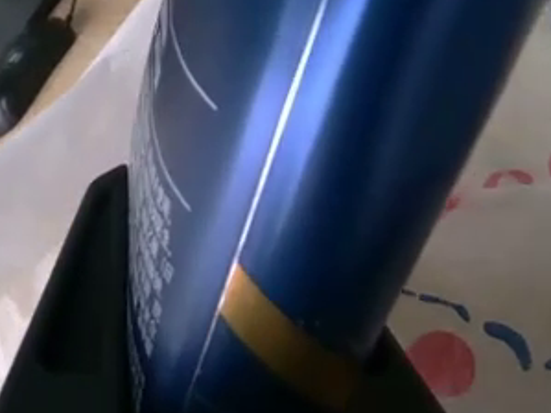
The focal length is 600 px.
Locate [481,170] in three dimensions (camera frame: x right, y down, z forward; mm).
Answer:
(47, -8, 152)

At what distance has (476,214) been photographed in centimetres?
14.5

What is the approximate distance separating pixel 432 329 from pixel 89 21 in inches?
12.23

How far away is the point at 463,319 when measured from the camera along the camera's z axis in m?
0.130

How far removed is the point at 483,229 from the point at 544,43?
0.175 ft

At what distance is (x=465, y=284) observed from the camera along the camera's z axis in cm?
13.4

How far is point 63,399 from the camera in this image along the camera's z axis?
0.069 metres

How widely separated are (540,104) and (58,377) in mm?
129

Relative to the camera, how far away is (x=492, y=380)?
0.400 ft

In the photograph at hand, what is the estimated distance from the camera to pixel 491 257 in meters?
0.136

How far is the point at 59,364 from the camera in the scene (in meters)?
0.075

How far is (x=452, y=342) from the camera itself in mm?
129

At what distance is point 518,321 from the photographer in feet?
0.411

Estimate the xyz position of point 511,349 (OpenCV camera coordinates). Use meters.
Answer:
(0.043, 0.027, 0.123)

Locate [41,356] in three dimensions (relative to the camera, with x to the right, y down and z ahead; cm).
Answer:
(-3.1, 2.0, 7.5)
